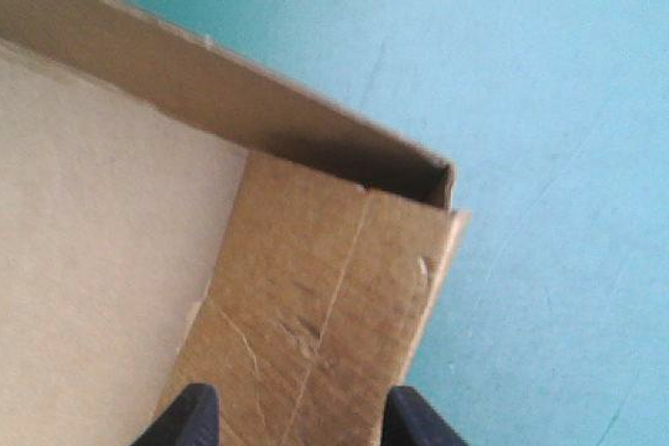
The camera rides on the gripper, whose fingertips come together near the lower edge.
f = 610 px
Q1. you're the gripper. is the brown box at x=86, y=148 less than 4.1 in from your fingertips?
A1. No

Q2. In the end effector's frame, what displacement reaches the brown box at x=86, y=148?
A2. Left by 3.5 in, up by 1.2 in, forward by 6.1 in

